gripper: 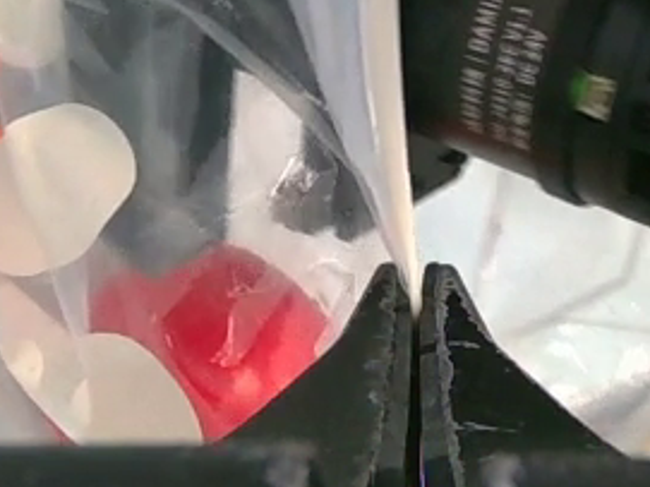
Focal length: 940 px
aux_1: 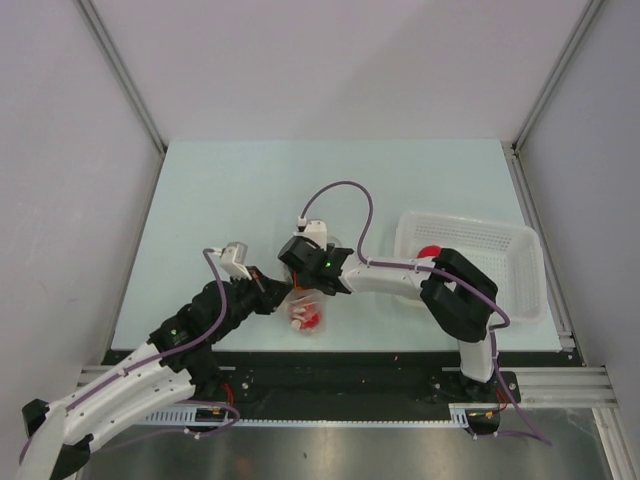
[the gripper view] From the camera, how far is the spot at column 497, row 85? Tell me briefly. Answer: Maybe 158 millimeters.
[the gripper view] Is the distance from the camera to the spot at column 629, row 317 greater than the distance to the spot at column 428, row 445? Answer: Yes.
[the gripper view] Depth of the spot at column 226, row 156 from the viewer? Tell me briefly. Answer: Looks like 166 millimeters.
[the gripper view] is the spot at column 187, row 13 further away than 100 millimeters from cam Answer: Yes.
